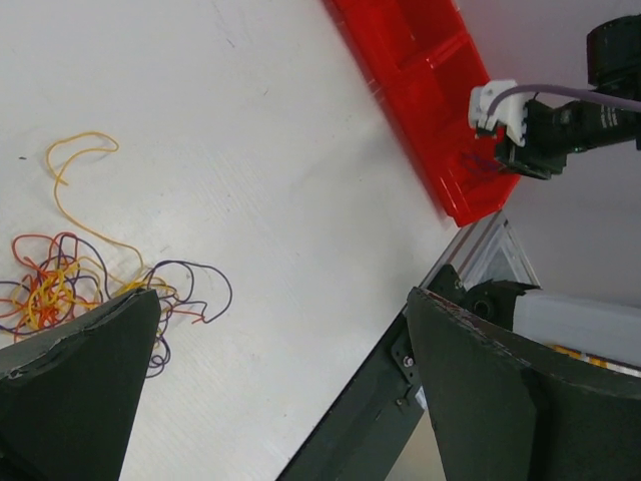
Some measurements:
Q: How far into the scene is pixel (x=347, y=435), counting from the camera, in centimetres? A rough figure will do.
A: 54 centimetres
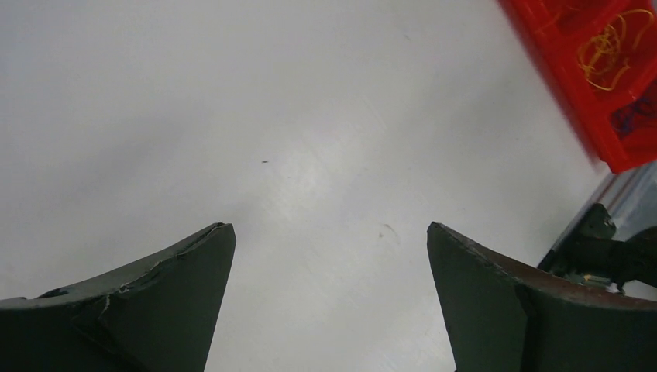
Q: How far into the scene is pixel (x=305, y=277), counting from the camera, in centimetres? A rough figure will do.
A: 41 centimetres
